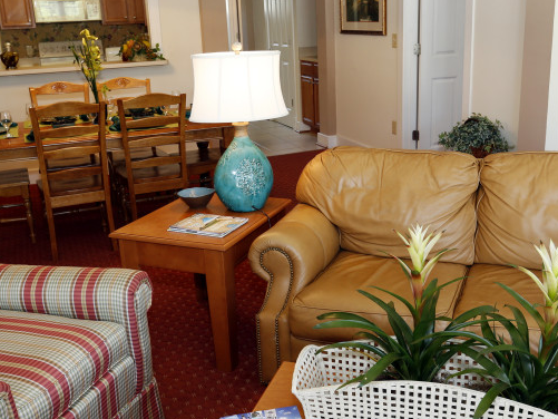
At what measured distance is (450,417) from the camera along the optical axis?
1509 mm

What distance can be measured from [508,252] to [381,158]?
2.20 feet

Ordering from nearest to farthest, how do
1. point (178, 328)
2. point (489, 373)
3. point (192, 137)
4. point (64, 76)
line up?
point (489, 373) → point (178, 328) → point (192, 137) → point (64, 76)

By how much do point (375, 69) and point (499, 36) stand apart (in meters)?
1.81

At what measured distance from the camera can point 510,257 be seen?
2.54m

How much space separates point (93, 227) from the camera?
4.72 m

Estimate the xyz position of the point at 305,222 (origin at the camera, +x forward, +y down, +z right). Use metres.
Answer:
(2.62, 0.05, 0.11)

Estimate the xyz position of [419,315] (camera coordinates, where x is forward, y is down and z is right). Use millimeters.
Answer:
(1573, 268, 354)

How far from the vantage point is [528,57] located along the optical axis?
13.1 feet

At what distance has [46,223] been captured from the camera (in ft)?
15.9

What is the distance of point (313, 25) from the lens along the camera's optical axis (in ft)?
25.7

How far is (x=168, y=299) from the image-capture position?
346 centimetres

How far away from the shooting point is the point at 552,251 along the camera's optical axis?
1362 millimetres

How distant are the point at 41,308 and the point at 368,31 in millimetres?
4626

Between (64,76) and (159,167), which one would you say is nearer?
(159,167)

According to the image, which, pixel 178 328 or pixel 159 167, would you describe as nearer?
pixel 178 328

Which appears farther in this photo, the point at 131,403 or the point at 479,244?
the point at 479,244

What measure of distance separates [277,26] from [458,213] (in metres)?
6.22

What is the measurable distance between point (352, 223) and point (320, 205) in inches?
6.7

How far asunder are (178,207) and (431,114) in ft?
11.4

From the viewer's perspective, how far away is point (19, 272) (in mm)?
2296

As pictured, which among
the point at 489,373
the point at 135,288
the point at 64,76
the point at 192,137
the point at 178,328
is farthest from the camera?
the point at 64,76

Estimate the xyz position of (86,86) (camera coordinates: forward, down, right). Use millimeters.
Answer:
(5130, -1000, -1562)
